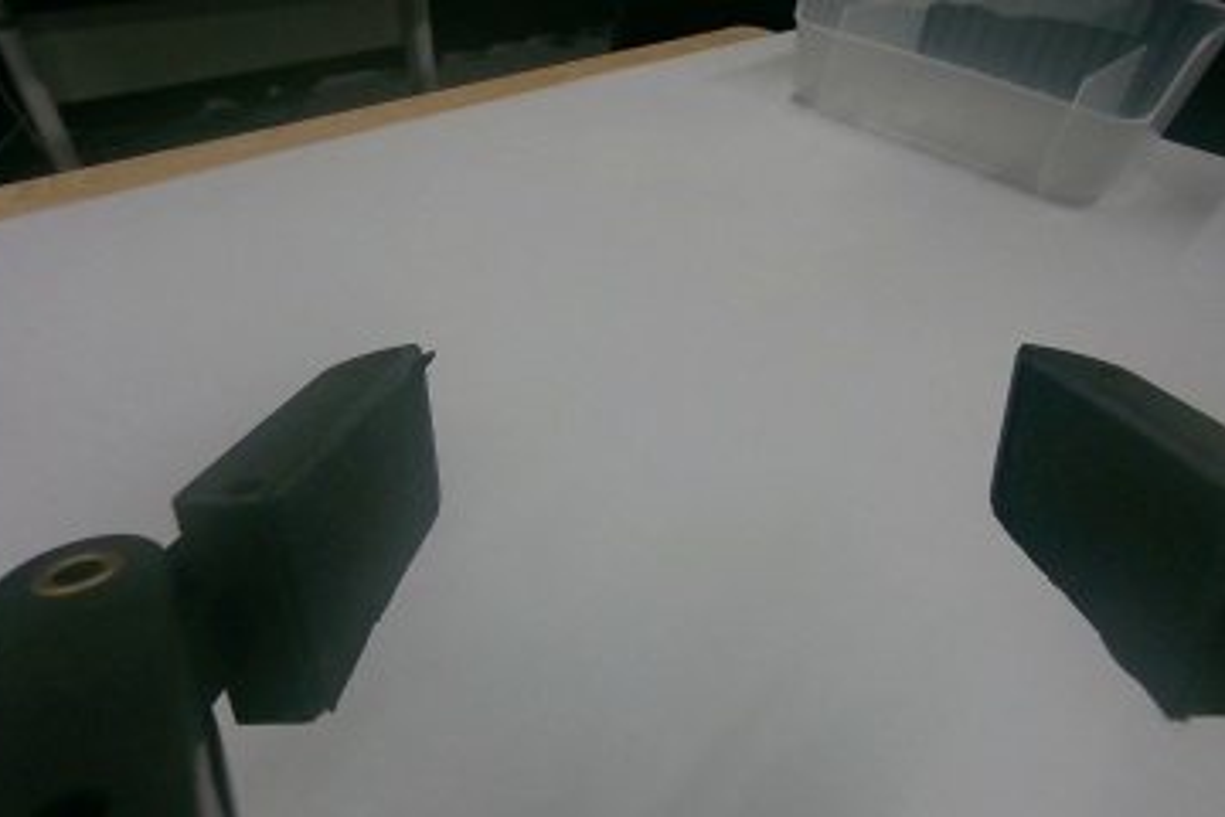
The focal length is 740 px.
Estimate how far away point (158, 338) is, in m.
0.259
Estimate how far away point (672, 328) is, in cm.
29.8
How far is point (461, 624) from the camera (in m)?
0.190
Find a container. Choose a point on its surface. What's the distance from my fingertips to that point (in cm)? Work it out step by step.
Where the fingertips would meet: at (703, 376), depth ≈ 10.8 cm
Container: at (1032, 97), depth ≈ 40.4 cm
Ahead = object depth − fingertip depth = 40.4 − 10.8 = 29.6 cm
Right of the fingertips ≈ 19.5 cm
Down from the fingertips ≈ -16.7 cm
Distance = √(ahead² + right² + down²) = √(29.6² + 19.5² + (-16.7)²) = 39.2 cm
